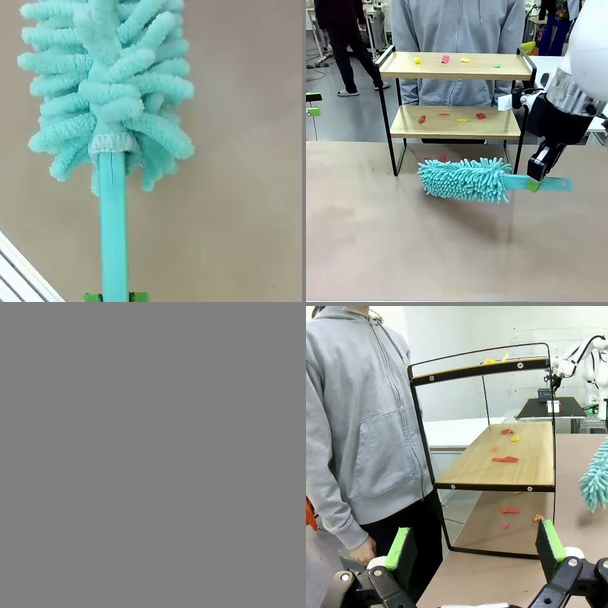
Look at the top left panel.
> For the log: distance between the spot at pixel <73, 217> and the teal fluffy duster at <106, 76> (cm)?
25.5 centimeters
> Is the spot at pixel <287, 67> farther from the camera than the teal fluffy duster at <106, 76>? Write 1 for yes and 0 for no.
1
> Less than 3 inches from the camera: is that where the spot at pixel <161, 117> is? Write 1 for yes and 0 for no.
0
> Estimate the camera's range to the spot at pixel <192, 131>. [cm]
34.6 centimeters
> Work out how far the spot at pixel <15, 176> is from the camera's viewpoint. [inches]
13.9 inches
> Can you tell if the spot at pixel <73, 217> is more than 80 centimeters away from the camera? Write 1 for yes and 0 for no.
0
